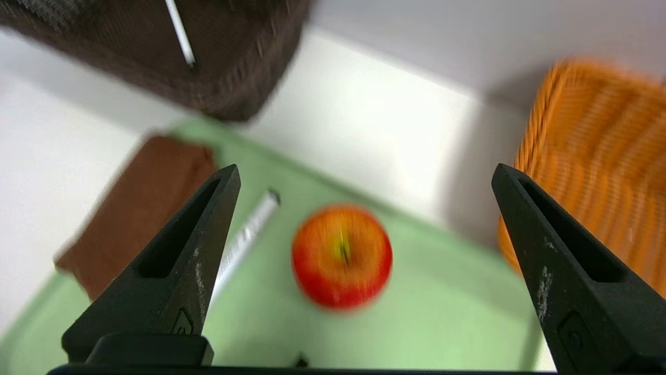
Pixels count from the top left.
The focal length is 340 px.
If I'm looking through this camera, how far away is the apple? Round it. around 0.25 meters
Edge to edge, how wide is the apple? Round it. around 0.07 meters
